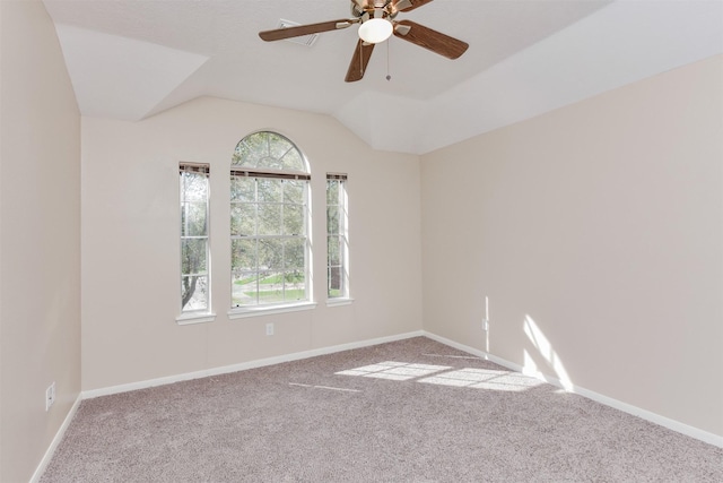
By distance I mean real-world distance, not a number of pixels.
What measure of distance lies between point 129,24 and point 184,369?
2.79 m

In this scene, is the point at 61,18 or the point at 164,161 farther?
the point at 164,161

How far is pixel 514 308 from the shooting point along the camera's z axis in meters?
3.54

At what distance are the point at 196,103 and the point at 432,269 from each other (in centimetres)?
319

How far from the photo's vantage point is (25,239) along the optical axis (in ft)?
6.02

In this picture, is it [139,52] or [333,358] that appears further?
[333,358]

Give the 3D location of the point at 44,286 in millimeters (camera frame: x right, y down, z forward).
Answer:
(-1824, 260, 2109)

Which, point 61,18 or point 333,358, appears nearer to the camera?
point 61,18

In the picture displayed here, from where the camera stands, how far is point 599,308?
9.30ft

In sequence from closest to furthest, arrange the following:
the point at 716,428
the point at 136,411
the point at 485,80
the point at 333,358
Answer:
the point at 716,428 → the point at 136,411 → the point at 485,80 → the point at 333,358

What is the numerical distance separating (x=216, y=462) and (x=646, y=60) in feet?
12.2

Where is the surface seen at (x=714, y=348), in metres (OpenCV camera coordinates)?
(2.16, 0.66, 2.25)

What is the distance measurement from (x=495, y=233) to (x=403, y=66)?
184 centimetres

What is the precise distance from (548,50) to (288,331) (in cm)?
346

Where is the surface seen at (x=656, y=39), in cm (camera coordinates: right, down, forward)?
(185, -126, 229)

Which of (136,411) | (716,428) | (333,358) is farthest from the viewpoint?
(333,358)

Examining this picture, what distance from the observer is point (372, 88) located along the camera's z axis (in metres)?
3.59

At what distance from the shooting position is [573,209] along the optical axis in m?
3.02

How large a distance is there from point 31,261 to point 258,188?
222cm

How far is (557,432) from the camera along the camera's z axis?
2420 millimetres

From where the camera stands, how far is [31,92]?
6.34ft

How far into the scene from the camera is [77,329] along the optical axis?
114 inches

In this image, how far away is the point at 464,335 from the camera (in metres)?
4.14
